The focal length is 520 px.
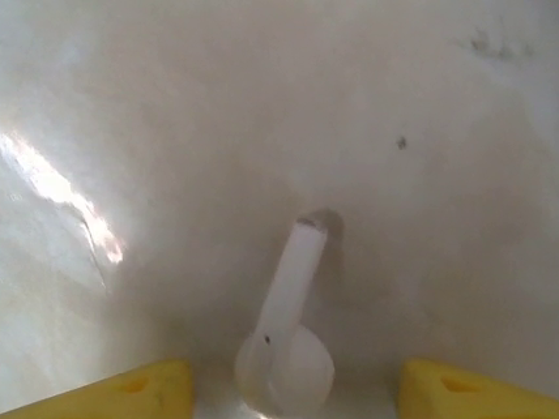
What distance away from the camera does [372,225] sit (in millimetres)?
87

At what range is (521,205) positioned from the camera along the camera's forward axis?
0.277ft

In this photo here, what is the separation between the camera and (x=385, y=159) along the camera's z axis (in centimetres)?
8.4

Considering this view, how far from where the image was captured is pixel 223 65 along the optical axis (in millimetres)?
82

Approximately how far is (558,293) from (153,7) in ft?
0.272

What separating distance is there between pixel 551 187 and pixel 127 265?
0.073 m

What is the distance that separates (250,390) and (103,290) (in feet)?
0.104

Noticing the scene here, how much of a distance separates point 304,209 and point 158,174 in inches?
1.00

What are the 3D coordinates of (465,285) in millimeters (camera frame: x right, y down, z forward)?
(32, 13, 88)

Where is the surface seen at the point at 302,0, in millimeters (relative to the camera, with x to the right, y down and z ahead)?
(4, -33, 79)

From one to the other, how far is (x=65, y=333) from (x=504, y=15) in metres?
0.093

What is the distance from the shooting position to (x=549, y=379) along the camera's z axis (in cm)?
9.2

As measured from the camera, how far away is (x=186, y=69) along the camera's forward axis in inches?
3.24

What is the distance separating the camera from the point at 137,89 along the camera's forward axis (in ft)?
0.274

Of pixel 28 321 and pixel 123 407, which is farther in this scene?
pixel 28 321

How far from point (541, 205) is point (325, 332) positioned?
43 mm

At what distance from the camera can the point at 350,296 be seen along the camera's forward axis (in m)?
0.090

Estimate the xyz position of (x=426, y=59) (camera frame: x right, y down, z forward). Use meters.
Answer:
(0.023, -0.024, 0.080)

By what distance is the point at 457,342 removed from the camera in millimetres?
91
